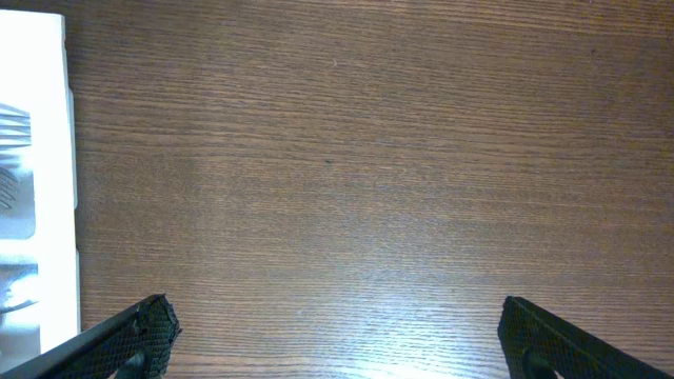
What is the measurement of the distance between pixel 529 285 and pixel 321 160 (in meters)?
0.186

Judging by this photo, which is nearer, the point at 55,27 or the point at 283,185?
the point at 55,27

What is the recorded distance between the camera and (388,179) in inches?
9.56

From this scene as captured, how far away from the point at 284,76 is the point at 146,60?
8.9 cm

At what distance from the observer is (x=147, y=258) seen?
231 millimetres

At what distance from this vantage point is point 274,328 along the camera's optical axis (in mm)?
244

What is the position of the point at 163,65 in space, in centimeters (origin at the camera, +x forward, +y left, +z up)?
(22.2, 11.1, 8.0)

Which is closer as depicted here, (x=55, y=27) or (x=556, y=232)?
(x=55, y=27)

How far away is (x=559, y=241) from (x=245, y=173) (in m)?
0.240

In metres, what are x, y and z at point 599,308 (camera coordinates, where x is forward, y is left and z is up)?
(0.268, -0.211, -0.096)

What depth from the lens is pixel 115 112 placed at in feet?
0.726

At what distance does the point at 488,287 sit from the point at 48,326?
281 mm

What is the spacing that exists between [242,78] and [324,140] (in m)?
0.068

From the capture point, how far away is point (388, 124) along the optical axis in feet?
0.786

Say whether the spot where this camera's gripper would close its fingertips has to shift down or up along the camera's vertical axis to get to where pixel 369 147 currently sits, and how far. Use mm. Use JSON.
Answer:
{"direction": "up", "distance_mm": 63}

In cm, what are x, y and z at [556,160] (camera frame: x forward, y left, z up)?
(25.4, -16.7, 2.1)

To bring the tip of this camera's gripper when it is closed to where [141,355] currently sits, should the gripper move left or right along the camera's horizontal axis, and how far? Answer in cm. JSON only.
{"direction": "left", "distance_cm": 4.6}

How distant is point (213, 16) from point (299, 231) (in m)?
0.154

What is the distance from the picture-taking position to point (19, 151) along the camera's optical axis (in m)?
0.211

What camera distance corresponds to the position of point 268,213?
0.237 metres

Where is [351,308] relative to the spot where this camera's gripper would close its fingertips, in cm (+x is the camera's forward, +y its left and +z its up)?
(15.3, -1.3, -5.3)

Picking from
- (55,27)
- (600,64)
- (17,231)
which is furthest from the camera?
(600,64)

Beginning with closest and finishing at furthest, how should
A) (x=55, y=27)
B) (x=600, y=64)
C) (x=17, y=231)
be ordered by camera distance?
(x=55, y=27), (x=17, y=231), (x=600, y=64)

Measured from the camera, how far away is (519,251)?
257mm

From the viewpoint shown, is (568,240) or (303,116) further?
(568,240)

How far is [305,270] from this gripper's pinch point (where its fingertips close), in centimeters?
15.1

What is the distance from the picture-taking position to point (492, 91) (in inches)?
9.65
